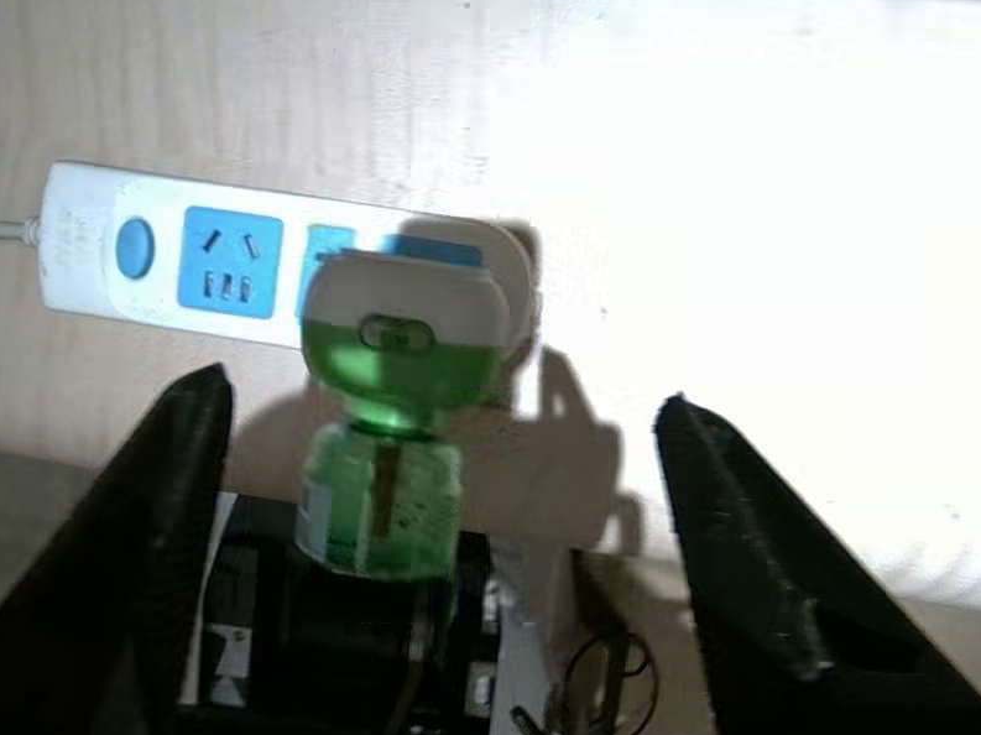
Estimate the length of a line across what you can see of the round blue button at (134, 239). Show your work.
Real size ≈ 2.2 cm
Edge pixels: (134, 218), (134, 279)
Size in the image = 279 − 218 = 61 px
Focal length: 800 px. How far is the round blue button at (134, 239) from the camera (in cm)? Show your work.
Distance = focal length × real size / size in the image = 800 × 2.2 / 61 = 28.9 cm
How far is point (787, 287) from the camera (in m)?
0.274
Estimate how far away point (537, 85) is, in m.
0.271
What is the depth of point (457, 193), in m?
0.278
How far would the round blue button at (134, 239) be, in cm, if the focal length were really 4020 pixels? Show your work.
Distance = focal length × real size / size in the image = 4020 × 2.2 / 61 = 145.0 cm
